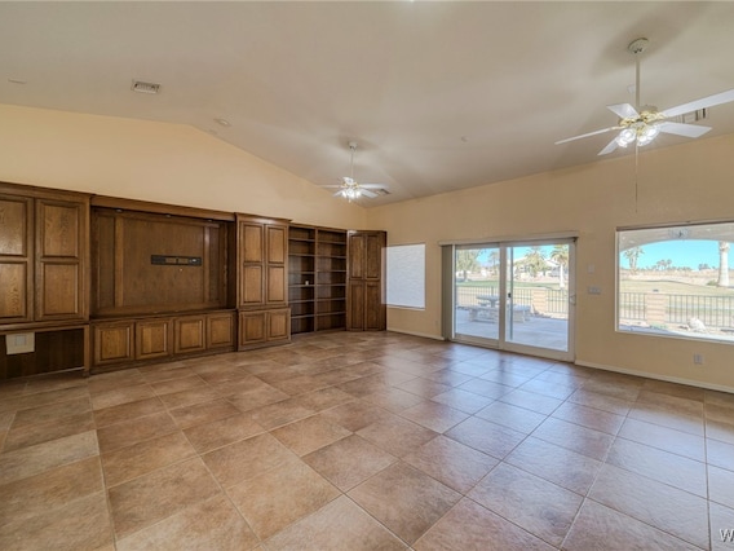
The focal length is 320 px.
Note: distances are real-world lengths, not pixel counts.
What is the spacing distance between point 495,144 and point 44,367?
7471 mm

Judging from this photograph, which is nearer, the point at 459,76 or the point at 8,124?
the point at 459,76

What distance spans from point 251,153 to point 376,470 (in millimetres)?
6406

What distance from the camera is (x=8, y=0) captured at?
9.53ft

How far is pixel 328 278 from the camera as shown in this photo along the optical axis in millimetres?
8483

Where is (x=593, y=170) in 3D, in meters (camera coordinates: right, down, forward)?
(3.64, -1.68, 4.96)

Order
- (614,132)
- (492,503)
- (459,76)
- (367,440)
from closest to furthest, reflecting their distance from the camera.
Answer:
(492,503), (367,440), (459,76), (614,132)

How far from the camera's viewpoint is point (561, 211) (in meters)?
5.33

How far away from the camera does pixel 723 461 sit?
8.14ft

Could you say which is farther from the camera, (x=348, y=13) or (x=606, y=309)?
(x=606, y=309)

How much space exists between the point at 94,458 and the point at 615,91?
19.9 ft

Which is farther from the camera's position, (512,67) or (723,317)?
(723,317)

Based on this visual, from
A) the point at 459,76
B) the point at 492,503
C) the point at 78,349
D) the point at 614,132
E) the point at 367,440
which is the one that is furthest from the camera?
the point at 78,349

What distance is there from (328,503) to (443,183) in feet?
19.4

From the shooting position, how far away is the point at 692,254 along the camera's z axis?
4328mm

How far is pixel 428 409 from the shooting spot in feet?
11.5

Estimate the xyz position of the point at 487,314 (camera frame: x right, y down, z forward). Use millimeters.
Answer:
(2514, 813, 6498)

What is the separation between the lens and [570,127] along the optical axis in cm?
413

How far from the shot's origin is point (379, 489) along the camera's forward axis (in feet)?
7.34

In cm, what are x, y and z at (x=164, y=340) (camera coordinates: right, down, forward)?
(-333, 108, 543)

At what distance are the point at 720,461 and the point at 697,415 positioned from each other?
3.43 ft

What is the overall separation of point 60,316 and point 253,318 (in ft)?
8.95

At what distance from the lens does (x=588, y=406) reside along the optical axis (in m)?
3.55
